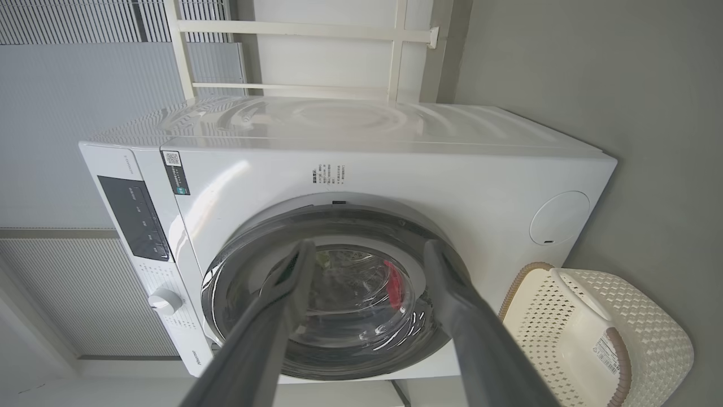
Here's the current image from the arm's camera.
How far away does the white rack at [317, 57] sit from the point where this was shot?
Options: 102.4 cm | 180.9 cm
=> 102.4 cm
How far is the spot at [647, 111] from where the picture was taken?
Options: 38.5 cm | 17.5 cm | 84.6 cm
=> 38.5 cm
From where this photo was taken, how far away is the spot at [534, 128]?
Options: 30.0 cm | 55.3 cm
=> 55.3 cm
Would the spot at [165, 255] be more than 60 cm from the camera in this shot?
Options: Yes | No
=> No
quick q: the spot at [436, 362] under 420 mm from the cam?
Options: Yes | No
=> No
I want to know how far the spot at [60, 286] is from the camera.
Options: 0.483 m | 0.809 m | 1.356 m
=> 1.356 m
